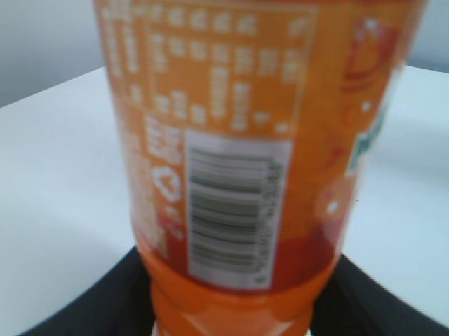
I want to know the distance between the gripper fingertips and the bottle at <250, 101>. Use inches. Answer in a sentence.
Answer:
The bottle at <250, 101> is located 3.3 inches from the end effector's fingertips.
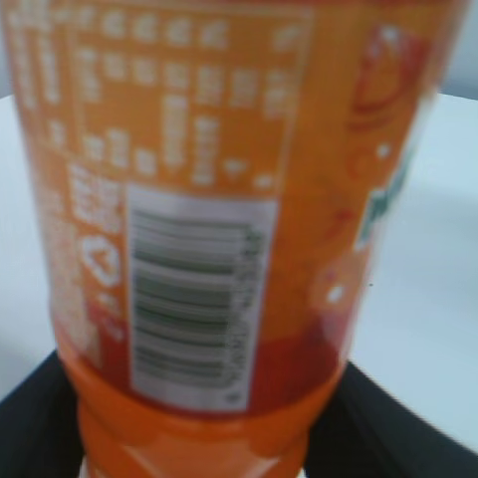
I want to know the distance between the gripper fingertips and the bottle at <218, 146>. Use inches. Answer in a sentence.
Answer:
The bottle at <218, 146> is located 3.3 inches from the end effector's fingertips.
